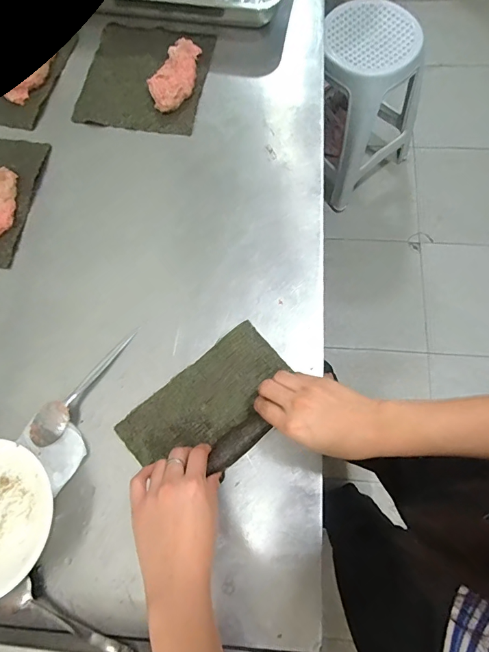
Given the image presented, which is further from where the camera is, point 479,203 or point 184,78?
point 479,203

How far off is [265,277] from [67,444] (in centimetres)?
29.7

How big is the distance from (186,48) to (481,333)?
3.937ft

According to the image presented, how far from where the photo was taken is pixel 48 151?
56.5 centimetres

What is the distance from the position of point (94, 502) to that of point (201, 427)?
0.138 m

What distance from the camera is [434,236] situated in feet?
4.468

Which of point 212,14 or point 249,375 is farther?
point 212,14

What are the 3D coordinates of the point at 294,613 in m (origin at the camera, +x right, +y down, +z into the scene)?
(0.049, 0.282, 0.390)

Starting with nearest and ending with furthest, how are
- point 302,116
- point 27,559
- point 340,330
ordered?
point 27,559 < point 302,116 < point 340,330

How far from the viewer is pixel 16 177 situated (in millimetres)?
546

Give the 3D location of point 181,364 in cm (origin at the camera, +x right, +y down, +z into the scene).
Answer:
(-7.3, 4.5, 46.6)

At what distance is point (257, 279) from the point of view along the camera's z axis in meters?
0.492

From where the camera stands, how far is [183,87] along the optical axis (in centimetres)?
56.2

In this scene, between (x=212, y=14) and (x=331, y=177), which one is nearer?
(x=212, y=14)

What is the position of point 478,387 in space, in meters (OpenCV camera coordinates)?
(0.707, 0.187, 1.203)

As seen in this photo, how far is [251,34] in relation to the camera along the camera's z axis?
0.613 metres

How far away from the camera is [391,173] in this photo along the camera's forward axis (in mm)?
1424

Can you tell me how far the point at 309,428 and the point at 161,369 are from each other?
0.626 feet

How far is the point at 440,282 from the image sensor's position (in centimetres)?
133.3

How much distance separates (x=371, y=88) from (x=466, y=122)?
85.7 centimetres

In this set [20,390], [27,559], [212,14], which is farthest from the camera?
[212,14]

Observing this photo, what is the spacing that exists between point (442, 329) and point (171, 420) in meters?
1.099

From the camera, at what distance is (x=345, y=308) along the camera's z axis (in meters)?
1.305
